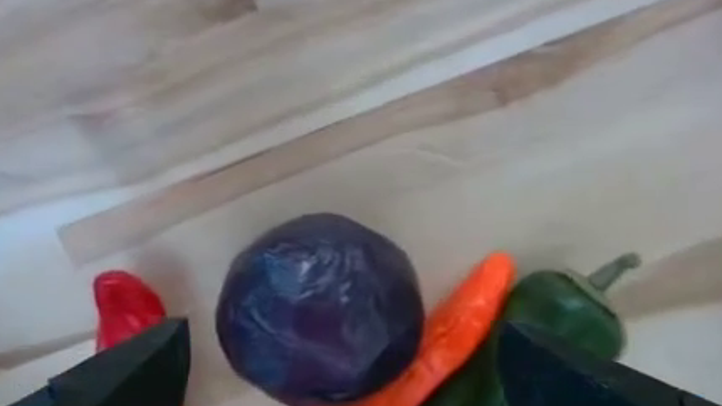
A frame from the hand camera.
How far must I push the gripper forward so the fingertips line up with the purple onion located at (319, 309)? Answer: 4.7 cm
